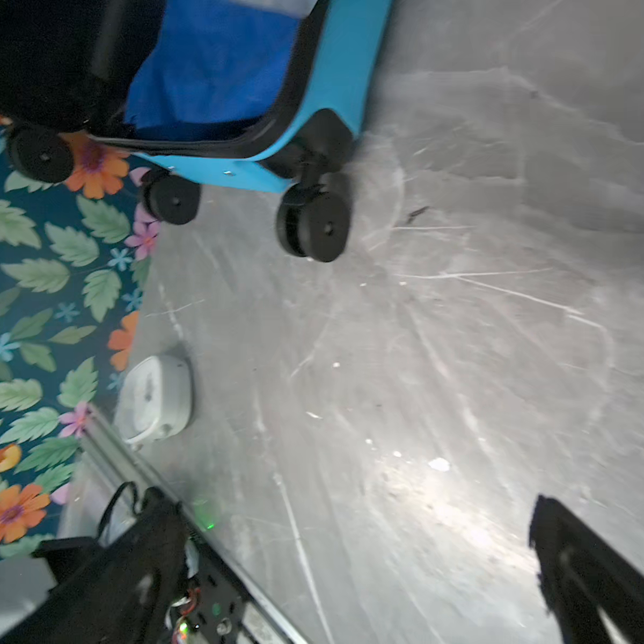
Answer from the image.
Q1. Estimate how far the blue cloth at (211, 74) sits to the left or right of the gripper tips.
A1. It's 14.4 centimetres to the left.

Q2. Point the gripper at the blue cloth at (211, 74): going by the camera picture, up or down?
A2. The gripper should go up.

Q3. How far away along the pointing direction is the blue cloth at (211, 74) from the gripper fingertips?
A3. Approximately 37.8 centimetres.

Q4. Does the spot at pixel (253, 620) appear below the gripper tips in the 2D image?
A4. Yes.

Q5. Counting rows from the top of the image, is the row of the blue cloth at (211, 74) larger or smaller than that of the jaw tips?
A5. The row number is smaller for the blue cloth at (211, 74).

